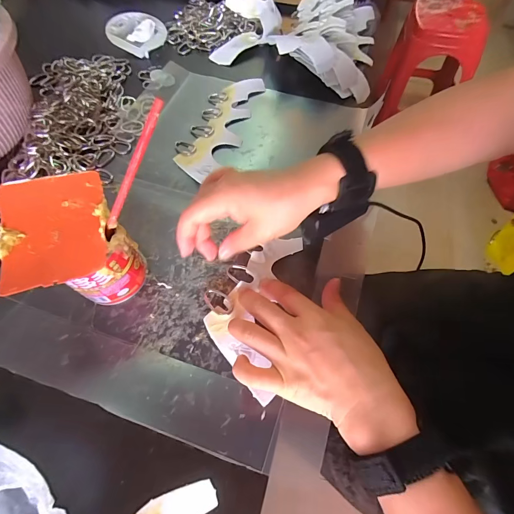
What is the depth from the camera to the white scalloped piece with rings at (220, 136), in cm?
41.5
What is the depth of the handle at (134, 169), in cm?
23.2
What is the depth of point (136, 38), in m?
0.474
